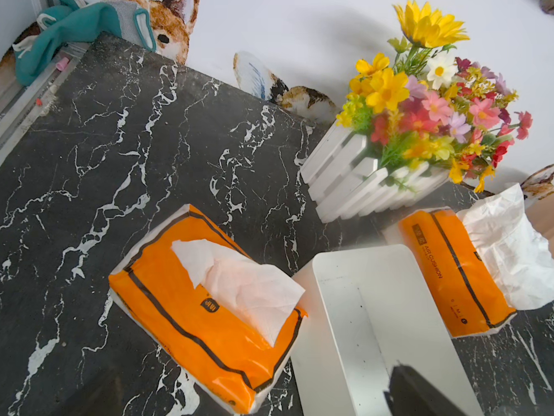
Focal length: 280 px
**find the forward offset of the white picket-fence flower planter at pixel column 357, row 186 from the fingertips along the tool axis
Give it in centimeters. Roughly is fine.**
25 centimeters or so.

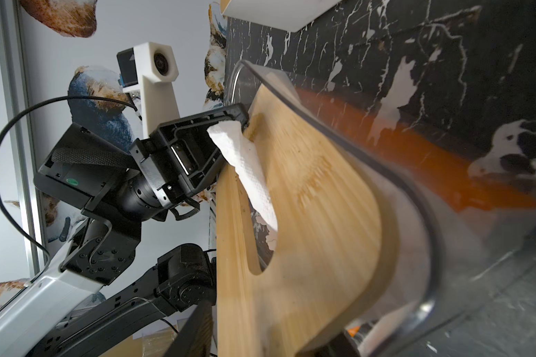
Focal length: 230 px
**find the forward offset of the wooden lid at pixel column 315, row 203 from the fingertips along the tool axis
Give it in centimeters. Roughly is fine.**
1 centimeter or so.

